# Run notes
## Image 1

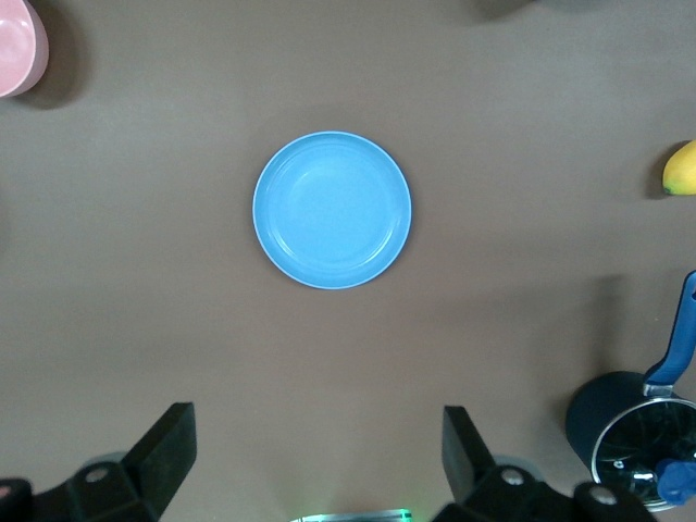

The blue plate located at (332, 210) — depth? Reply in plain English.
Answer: Close to 54.8cm.
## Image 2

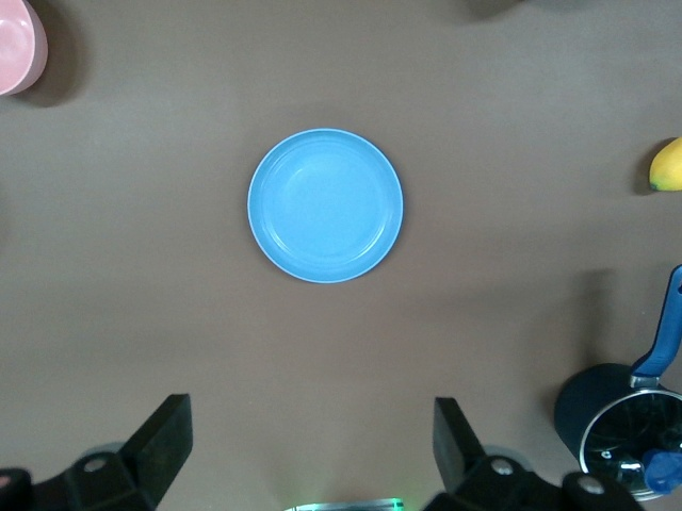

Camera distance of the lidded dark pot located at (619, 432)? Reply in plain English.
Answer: I'd say 56.5cm.
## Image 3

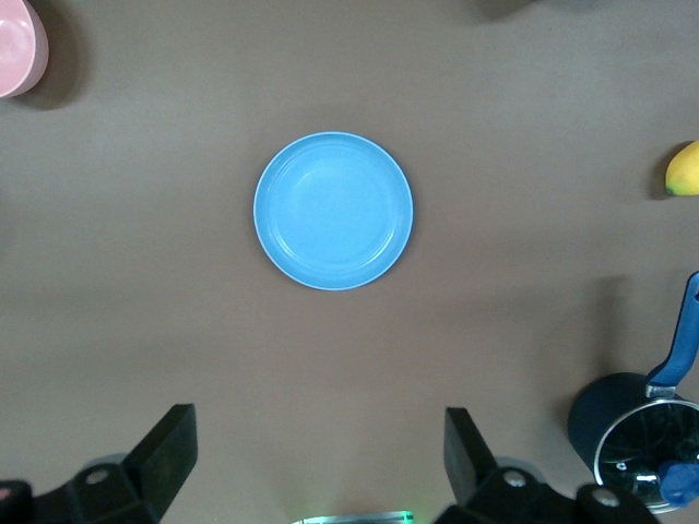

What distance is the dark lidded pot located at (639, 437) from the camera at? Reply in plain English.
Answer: I'd say 56.8cm.
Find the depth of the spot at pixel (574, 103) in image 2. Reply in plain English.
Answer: Maybe 52.4cm.
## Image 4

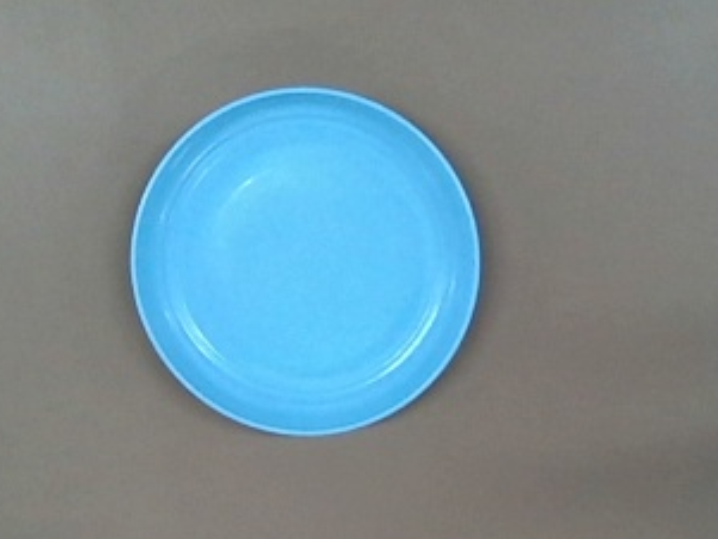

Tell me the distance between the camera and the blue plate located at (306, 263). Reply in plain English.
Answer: The depth is 55.0cm.
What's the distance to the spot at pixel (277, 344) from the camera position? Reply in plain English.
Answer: The camera is 55.5cm from the spot at pixel (277, 344).
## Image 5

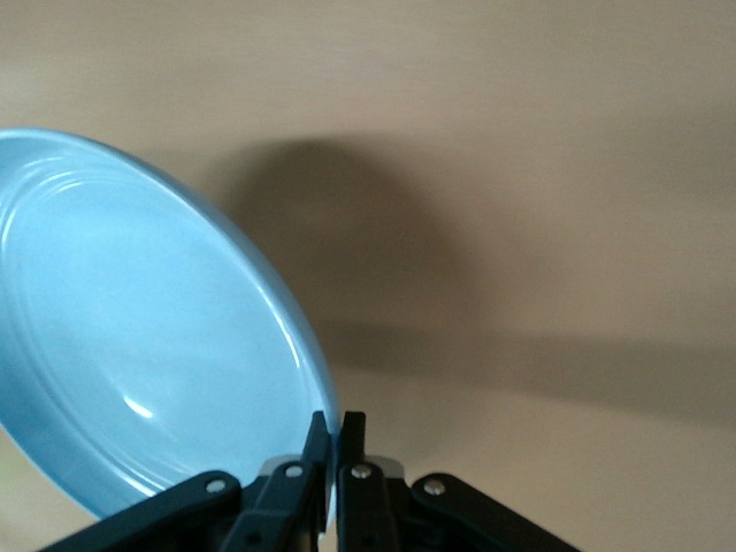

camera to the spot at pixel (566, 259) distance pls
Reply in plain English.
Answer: The camera is 18.2cm from the spot at pixel (566, 259).
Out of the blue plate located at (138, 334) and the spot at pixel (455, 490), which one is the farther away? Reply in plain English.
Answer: I'd go with the blue plate located at (138, 334).
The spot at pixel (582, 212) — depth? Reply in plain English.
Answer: The spot at pixel (582, 212) sits about 17.2cm away.
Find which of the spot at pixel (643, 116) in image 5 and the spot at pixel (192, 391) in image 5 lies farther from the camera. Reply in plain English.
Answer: The spot at pixel (192, 391) in image 5 is further away.
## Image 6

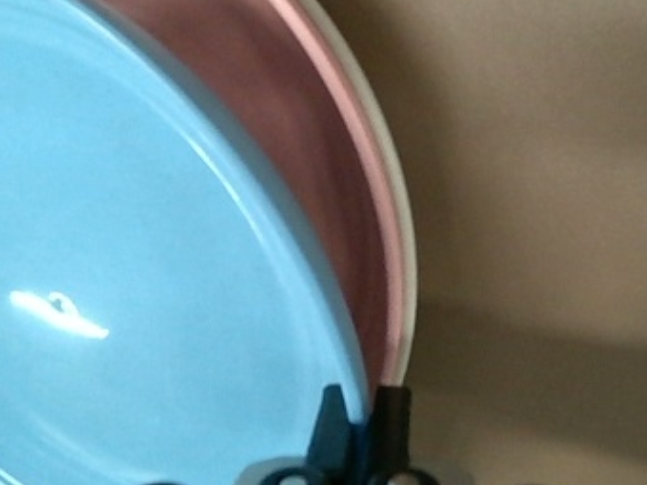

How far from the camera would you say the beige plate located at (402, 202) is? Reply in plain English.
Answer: Somewhere near 16.3cm.
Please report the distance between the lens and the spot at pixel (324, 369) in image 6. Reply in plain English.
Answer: The depth is 16.5cm.
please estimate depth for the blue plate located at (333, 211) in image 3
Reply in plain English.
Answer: It's about 54.7cm away.
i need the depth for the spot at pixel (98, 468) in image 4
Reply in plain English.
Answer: 56.8cm or so.
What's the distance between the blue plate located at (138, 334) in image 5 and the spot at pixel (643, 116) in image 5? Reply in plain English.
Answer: I get 22.0cm.
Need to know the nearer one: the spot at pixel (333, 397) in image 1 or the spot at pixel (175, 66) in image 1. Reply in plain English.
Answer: I'd say the spot at pixel (175, 66) in image 1.
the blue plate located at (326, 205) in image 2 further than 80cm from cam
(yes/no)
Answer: no
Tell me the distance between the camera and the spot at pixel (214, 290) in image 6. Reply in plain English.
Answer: Estimated at 17.8cm.
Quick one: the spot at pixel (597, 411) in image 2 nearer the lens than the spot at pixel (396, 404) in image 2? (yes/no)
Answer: yes
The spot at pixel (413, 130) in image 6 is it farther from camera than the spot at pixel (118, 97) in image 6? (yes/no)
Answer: yes
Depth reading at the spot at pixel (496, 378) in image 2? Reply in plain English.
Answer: That's 61.4cm.
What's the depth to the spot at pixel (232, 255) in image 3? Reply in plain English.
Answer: Its depth is about 56.5cm.
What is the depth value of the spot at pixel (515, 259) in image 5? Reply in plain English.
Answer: Depth: 18.9cm.
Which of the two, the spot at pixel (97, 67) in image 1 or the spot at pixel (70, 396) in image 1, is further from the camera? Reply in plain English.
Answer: My answer is the spot at pixel (70, 396) in image 1.
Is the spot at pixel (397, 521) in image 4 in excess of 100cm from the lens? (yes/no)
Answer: no
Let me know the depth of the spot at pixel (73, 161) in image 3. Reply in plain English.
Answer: Roughly 53.5cm from the viewpoint.
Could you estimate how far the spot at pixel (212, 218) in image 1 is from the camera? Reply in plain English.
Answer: It's about 55.3cm away.
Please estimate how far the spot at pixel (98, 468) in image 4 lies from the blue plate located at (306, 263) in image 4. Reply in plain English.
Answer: Around 18.5cm, point to point.
